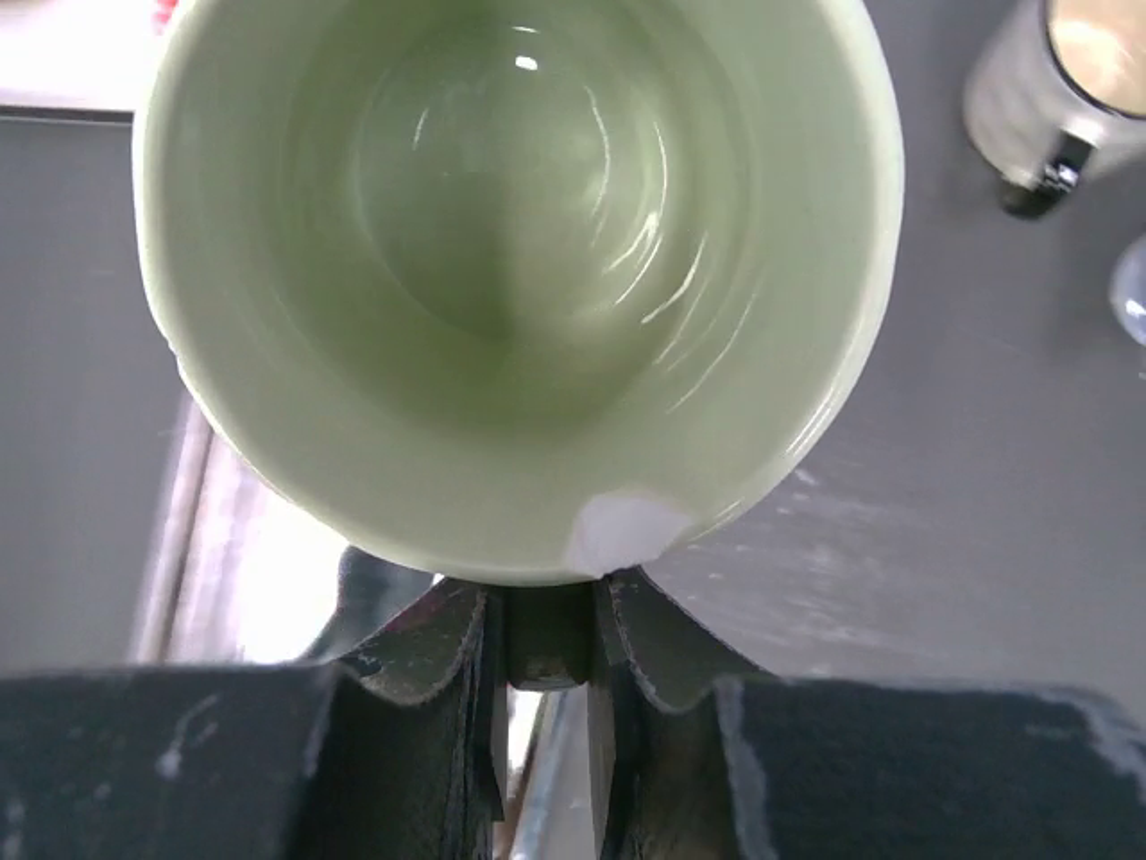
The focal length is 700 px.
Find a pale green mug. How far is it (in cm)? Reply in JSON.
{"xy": [520, 278], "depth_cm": 15.1}
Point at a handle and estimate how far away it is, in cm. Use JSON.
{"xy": [1060, 178], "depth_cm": 28.3}
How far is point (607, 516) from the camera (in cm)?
10.7
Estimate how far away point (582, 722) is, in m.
0.38
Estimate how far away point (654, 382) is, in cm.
13.0
